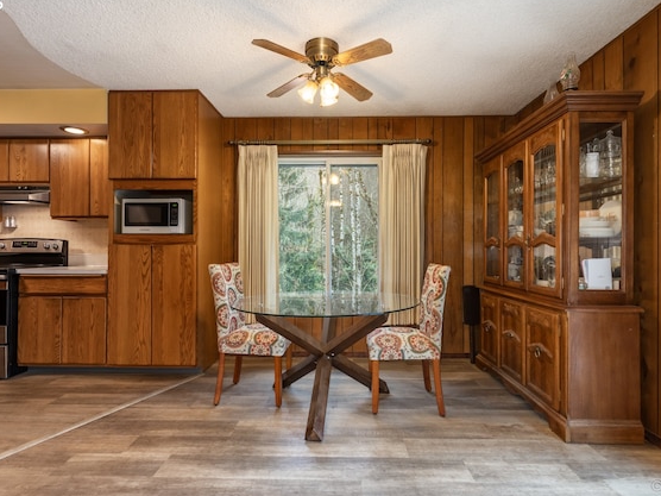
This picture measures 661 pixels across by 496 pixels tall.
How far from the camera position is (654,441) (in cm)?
217

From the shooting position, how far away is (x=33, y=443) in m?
2.17

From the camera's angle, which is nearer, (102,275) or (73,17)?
(73,17)

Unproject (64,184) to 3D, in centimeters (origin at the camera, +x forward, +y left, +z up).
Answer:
(363, 248, 59)

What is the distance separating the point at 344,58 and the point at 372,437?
2182 millimetres

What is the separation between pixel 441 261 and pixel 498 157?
1.14m

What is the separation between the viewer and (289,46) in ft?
8.50

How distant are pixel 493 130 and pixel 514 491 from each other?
3243mm

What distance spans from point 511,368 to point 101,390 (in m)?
3.15

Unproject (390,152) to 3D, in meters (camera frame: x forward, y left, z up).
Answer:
(3.85, -0.59, 0.94)

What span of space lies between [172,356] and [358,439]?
1.87 meters

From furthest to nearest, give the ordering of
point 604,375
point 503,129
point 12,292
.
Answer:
point 503,129, point 12,292, point 604,375

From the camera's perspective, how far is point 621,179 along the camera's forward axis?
222cm

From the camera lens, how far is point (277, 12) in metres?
2.20

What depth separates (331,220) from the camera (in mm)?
4043

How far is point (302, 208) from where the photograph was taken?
407 cm

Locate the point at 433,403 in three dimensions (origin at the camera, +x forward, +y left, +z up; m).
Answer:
(2.74, -0.72, -1.10)

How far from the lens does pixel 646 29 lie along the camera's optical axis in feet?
7.29

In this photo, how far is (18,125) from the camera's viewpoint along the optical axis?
340cm

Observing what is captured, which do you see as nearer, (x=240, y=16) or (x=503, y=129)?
(x=240, y=16)

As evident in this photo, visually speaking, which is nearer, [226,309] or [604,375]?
[604,375]

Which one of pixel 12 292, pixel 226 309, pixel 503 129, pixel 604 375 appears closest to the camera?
pixel 604 375

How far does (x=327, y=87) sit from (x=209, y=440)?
84.4 inches
